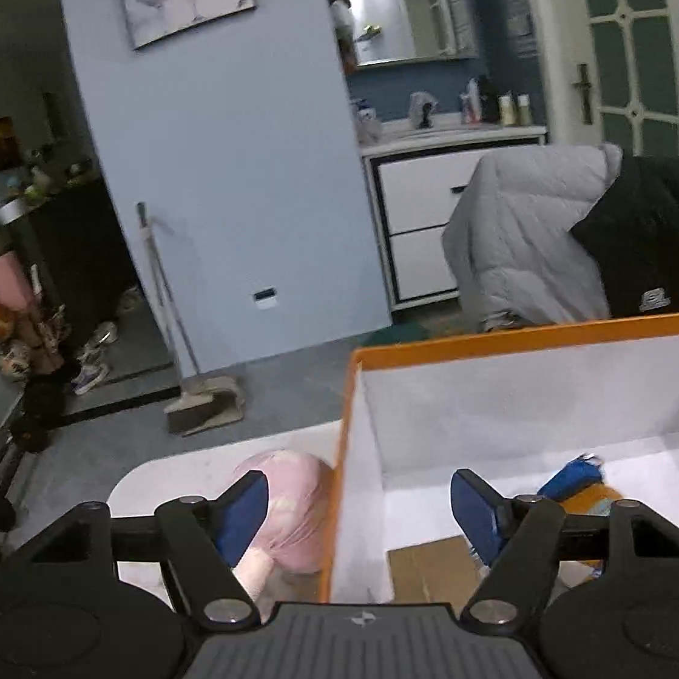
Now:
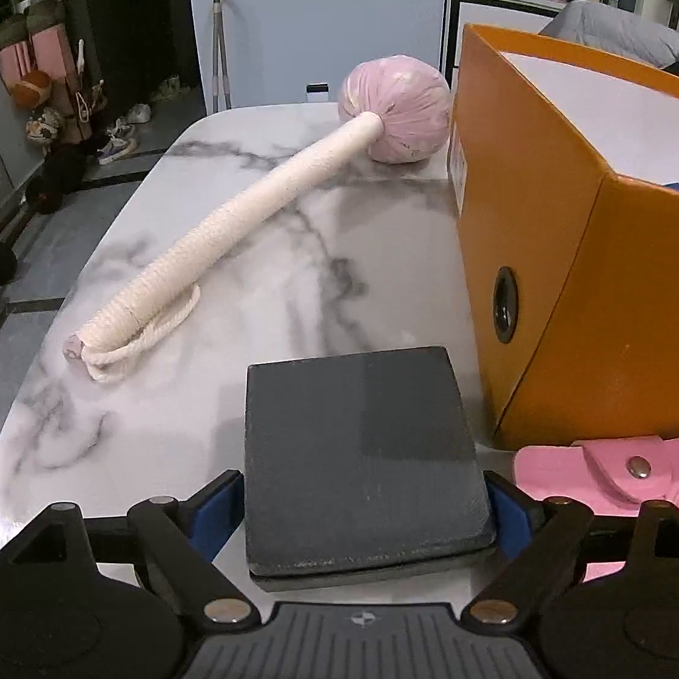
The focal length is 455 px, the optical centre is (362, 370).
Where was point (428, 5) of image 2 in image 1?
[348, 180]
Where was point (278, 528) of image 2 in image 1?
out of view
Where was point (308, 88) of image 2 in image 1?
[255, 296]
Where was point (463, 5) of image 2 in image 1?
[382, 168]
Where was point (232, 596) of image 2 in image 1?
on the gripper
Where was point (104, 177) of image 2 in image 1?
[84, 409]
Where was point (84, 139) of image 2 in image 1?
[56, 368]
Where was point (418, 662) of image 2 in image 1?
on the gripper
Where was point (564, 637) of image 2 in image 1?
on the gripper
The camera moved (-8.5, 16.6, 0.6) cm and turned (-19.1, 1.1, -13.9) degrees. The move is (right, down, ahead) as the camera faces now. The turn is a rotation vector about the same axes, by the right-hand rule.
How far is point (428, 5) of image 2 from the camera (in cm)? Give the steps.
Same point in image 1: (348, 180)
Lens distortion: too large to triangulate
Depth ≈ 119.9 cm
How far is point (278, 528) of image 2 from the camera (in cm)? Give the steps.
Same point in image 1: out of view, so can't triangulate
Depth ≈ 11.2 cm
